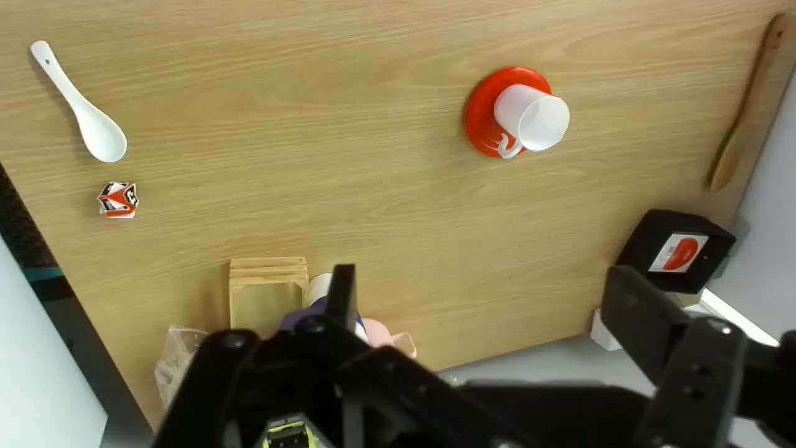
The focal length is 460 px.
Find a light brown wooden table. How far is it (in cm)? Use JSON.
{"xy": [310, 155], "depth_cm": 63.9}
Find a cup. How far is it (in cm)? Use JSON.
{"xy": [521, 111], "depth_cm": 60.7}
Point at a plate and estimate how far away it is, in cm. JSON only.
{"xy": [481, 115], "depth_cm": 66.1}
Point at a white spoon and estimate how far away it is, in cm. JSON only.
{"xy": [81, 106], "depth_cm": 53.1}
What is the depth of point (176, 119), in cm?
57.1
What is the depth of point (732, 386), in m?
0.087
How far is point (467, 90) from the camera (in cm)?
64.6
